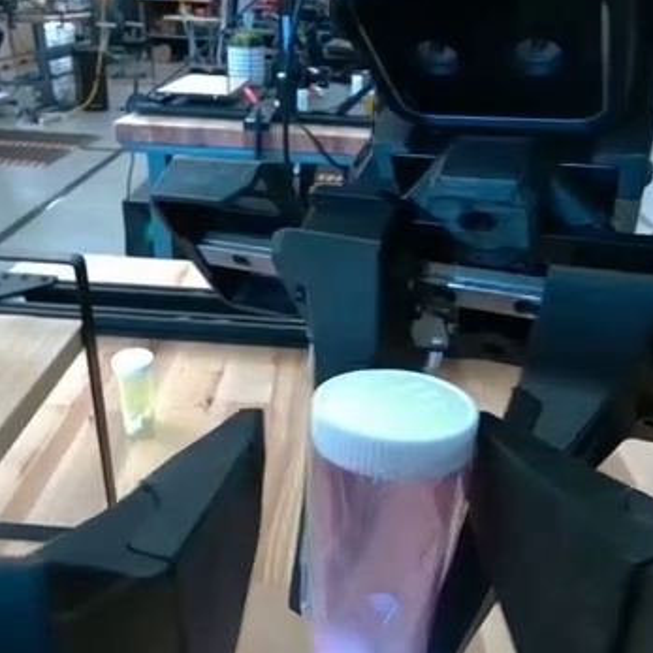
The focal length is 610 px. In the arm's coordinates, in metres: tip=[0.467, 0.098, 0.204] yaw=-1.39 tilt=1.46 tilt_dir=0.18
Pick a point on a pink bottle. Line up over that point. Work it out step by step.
Pink bottle: at (375, 554)
Spot straight below the gripper: (374, 440)
Gap right in the picture: about 0.001 m
Gap up in the picture: about -0.013 m
Picture right, in the arm's axes = (cos(yaw), sin(yaw)) = (cos(-1.39), sin(-1.39)) = (0.180, -0.984)
Picture up, in the arm's axes = (-sin(yaw), cos(yaw)) = (0.984, 0.180)
Move = gap right * picture right + gap up * picture up = 0.001 * (0.180, -0.984) + (-0.013) * (0.984, 0.180) = (-0.013, -0.003) m
Target = tip + move = (0.467, 0.098) + (-0.013, -0.003) = (0.454, 0.095) m
Distance to move = sqrt((-0.013)^2 + (-0.003)^2) = 0.013 m
Lined up to begin with (within 0.02 m)? 0.013 < 0.02, so yes
